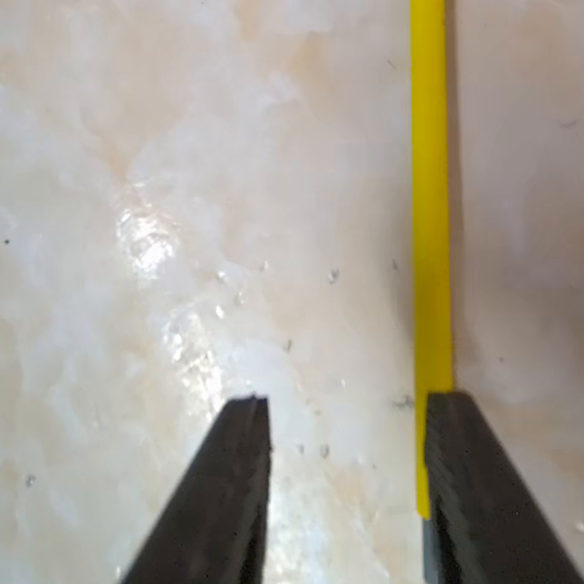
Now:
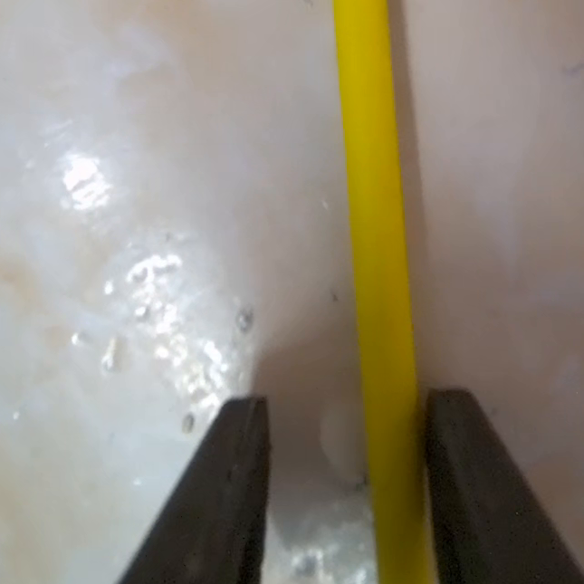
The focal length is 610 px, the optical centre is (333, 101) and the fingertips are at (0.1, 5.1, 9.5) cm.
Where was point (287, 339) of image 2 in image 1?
[361, 290]
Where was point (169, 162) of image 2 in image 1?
[292, 163]
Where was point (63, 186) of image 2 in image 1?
[222, 174]
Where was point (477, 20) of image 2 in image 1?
[504, 87]
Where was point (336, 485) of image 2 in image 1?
[386, 401]
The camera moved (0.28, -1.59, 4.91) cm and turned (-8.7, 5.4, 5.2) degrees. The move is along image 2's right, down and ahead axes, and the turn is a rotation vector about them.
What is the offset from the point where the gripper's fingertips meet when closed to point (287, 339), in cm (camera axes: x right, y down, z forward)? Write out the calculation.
Match in image 1: (361, 290)
Lens distortion: small
Corrected for the turn = (361, 290) rotated by (8.7, -5.4, -5.2) degrees = (316, 192)
Shift in y = 192 - 339 = -147 px
Pixels from centre = 192 - 101 = 91 px
Depth = (focal length * move down - pixels from centre * move ahead) / shift = (610 * (-1.59) - 91 * 4.91) / (-147) = (-969.9 - 446.81) / (-147) = -1416.71 / (-147) = 9.6 cm
Right of the camera ≈ -0.7 cm
Down from the camera ≈ 3.5 cm
Offset = (right, down, depth) - fingertips = (-0.7, 3.5, 9.6) - (0.1, 5.1, 9.5) = (-0.8, -1.6, 0.1) cm
Between the fingers? maybe
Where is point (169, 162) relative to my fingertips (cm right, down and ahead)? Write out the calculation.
Match in image 1: (292, 163)
Lens distortion: small
Corrected for the turn = (292, 163) rotated by (8.7, -5.4, -5.2) degrees = (236, 76)
Shift in y = 76 - 162 = -86 px
Pixels from centre = 76 - 101 = -25 px
Depth = (focal length * move down - pixels from centre * move ahead) / shift = (610 * (-1.59) - (-25) * 4.91) / (-86) = (-969.9 - (-122.75)) / (-86) = -847.15 / (-86) = 9.9 cm
Right of the camera = (x - centre x) * depth / focal length = (169 - 333) * 9.9 / 610 = -2.7 cm
Down from the camera = (y - centre y) * depth / focal length = (162 - 101) * 9.9 / 610 = 1.0 cm
Offset = (right, down, depth) - fingertips = (-2.7, 1.0, 9.9) - (0.1, 5.1, 9.5) = (-2.8, -4.1, 0.4) cm
Between the fingers? no
